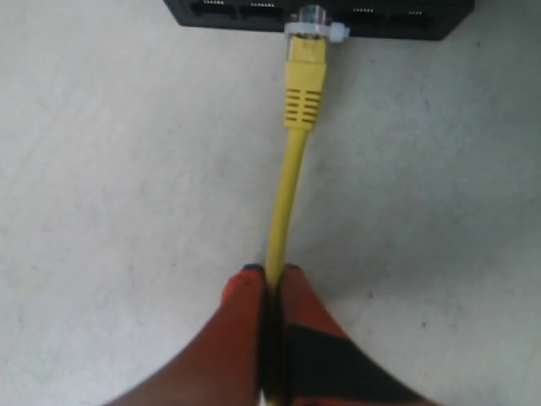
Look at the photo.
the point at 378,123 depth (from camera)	13.1 cm
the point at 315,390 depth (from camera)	6.3 cm
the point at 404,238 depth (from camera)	13.0 cm
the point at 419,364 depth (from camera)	12.9 cm
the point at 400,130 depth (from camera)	13.1 cm
